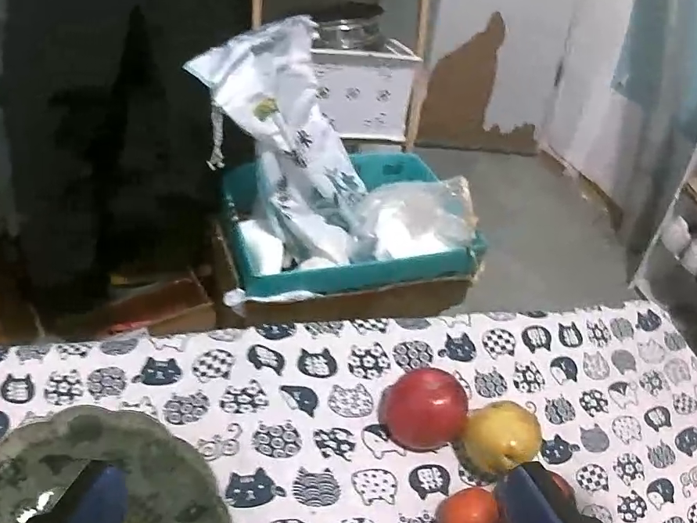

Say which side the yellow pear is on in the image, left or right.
Right
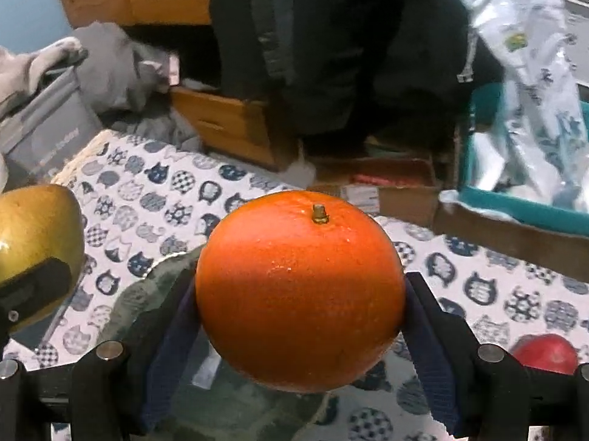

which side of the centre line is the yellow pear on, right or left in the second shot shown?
Left
